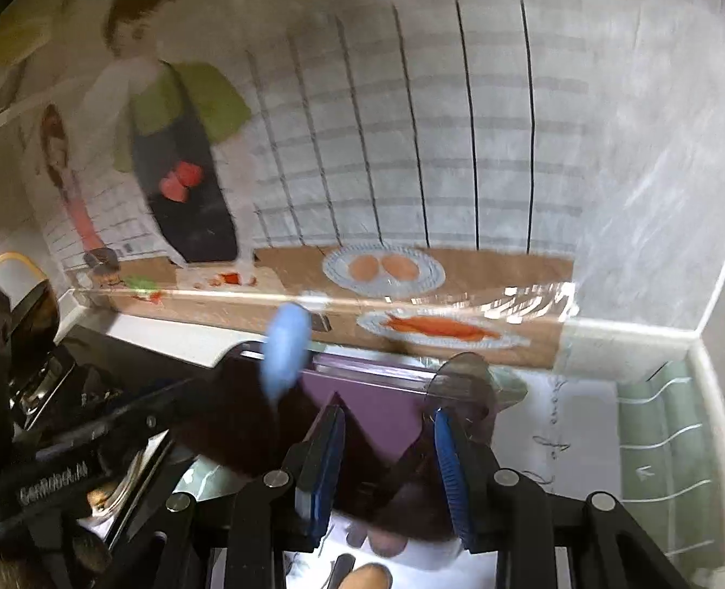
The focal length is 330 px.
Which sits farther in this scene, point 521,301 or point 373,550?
point 521,301

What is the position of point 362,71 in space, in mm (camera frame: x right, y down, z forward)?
(-3, -160, 200)

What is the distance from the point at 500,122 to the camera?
189 mm

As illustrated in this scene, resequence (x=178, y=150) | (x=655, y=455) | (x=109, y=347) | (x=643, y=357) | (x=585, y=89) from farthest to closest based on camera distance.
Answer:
(x=109, y=347)
(x=178, y=150)
(x=643, y=357)
(x=655, y=455)
(x=585, y=89)

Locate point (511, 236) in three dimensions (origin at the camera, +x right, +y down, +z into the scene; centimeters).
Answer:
(11.2, -4.7, 23.5)

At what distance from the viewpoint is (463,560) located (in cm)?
16.6

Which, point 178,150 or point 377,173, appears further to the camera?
point 178,150

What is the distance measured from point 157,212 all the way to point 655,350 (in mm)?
583

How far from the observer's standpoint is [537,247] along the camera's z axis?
23.0 centimetres

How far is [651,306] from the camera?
0.207m

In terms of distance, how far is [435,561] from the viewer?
16.9 centimetres

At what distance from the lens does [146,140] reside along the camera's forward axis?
0.306m

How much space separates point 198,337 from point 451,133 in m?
0.423

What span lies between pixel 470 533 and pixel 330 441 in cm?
5.0

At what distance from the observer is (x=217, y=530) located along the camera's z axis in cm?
5.9

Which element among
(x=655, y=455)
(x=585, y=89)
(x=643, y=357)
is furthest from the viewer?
(x=643, y=357)

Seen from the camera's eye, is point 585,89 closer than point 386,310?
Yes

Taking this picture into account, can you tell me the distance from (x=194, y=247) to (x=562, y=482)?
46.3 centimetres

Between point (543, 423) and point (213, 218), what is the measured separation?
0.389 meters

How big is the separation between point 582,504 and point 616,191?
0.214 m

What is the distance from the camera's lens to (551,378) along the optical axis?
26.7 centimetres

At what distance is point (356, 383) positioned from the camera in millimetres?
188

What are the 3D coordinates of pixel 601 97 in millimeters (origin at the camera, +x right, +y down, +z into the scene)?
(147, -134, 145)
